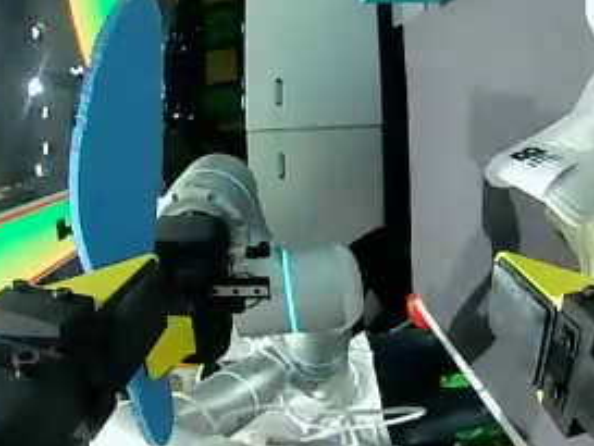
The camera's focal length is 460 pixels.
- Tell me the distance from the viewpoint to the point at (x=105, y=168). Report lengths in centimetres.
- around 18.1 cm
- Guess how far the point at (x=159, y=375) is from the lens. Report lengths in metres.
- around 0.248 m
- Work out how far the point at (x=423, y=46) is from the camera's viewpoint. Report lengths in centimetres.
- around 82.0 cm
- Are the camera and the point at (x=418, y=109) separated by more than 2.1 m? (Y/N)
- N
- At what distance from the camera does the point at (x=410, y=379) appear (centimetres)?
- around 119.2 cm
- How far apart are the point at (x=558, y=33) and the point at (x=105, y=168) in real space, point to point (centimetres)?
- around 41.8 cm
